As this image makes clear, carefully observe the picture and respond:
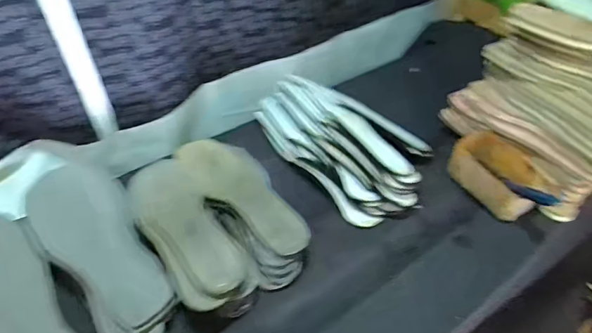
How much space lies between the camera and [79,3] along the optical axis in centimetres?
64.0

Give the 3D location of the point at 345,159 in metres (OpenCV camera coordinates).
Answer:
(0.075, -0.011, 0.656)

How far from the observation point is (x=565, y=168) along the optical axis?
25.06 inches

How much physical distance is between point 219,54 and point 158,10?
18.4cm

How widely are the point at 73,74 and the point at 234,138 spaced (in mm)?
289

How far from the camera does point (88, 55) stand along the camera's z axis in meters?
0.687

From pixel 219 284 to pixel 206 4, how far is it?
54.1 centimetres

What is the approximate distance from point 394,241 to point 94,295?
0.395 meters

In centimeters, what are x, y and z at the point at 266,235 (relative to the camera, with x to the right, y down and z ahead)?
(-3.7, 8.8, 54.8)

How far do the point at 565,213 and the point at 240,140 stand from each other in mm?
554

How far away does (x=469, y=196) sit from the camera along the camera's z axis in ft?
2.164

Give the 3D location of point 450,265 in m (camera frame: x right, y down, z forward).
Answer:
(0.224, 0.143, 0.627)

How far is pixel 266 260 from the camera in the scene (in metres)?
0.541

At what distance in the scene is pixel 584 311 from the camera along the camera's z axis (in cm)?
97.6

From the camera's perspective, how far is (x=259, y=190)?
0.594 meters

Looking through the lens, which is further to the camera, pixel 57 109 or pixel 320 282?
pixel 57 109

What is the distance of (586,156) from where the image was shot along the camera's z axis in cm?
61.7

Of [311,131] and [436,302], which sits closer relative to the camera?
[436,302]

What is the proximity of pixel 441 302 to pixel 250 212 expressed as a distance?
295 mm

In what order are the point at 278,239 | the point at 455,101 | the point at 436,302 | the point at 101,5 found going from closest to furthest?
1. the point at 278,239
2. the point at 436,302
3. the point at 101,5
4. the point at 455,101

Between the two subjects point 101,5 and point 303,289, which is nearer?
point 303,289

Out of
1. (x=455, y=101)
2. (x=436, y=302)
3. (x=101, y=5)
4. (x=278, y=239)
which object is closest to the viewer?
(x=278, y=239)

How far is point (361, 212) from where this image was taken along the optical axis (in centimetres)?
62.6
